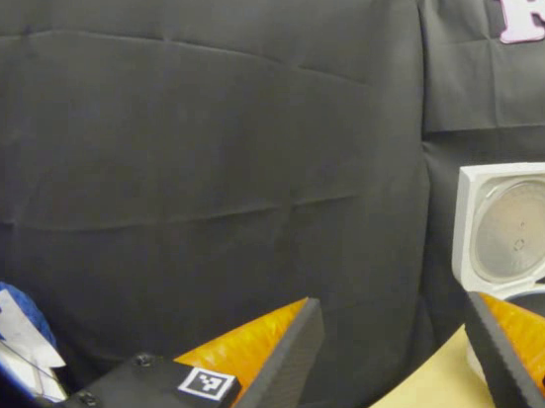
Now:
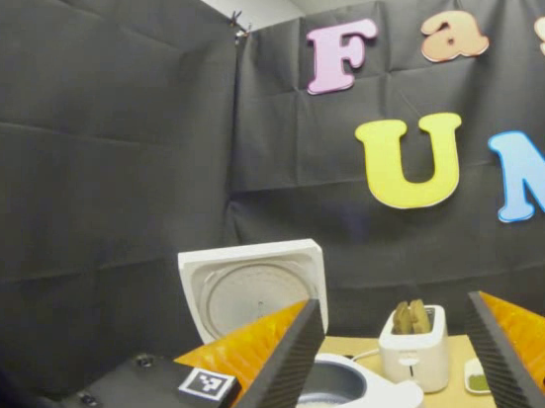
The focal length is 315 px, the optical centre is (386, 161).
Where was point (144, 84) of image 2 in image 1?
[344, 24]
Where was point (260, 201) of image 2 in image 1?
[453, 141]
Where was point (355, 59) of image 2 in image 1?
[544, 14]
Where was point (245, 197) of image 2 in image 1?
[438, 137]
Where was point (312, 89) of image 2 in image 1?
[504, 38]
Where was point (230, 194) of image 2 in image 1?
[424, 133]
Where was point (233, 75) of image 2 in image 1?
[419, 23]
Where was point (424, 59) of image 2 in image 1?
out of view
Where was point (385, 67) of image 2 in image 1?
out of view
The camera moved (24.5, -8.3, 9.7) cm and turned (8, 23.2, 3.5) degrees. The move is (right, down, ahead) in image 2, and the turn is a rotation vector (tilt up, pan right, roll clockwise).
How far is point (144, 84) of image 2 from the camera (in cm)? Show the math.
Same point in image 1: (344, 24)
Lens distortion: too large to triangulate
Estimated depth: about 78.6 cm
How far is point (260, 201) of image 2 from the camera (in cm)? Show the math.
Same point in image 1: (453, 141)
Lens distortion: too large to triangulate
Estimated depth: about 108.6 cm
